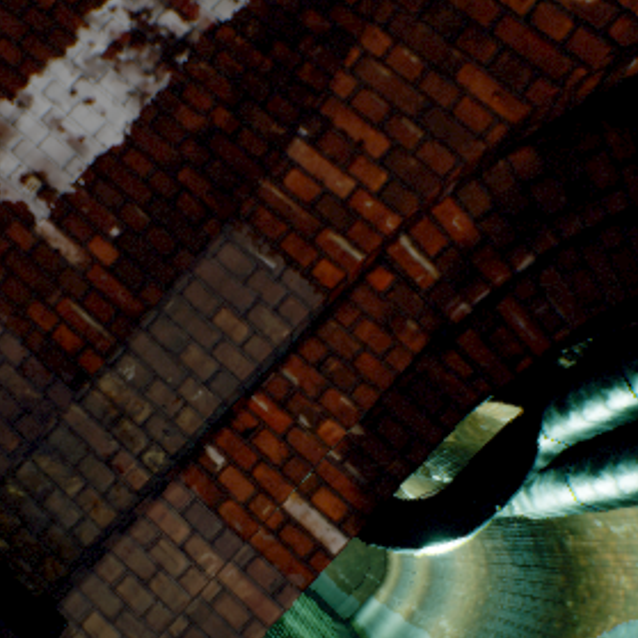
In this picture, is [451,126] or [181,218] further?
[181,218]

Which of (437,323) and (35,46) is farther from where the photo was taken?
(35,46)

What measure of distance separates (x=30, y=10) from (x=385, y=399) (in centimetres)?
228

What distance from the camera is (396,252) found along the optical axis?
290 cm

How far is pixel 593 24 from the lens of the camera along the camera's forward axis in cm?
284

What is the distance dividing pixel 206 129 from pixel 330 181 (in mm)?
661

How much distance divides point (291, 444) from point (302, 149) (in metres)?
1.10

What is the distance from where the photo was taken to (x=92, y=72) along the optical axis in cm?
327

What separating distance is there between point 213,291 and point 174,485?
2.43ft

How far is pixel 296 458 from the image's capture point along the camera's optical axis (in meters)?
2.68

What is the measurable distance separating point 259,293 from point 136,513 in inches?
38.0

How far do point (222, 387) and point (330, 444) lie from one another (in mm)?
451

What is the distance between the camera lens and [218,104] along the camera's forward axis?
323 cm

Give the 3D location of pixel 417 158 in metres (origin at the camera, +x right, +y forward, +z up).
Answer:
(0.33, 2.88, 0.54)

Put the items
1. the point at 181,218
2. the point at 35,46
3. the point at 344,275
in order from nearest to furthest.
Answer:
1. the point at 344,275
2. the point at 181,218
3. the point at 35,46

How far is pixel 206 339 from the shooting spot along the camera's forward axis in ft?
8.91

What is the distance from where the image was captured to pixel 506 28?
9.52ft

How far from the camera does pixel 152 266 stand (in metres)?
3.01

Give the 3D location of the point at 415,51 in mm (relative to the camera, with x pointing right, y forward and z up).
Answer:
(314, 2948, 923)

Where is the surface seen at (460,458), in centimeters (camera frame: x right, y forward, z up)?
(240, 1296, -251)

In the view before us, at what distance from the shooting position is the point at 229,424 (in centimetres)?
272

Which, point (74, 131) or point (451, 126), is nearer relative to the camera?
point (451, 126)

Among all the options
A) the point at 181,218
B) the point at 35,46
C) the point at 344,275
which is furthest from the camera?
the point at 35,46
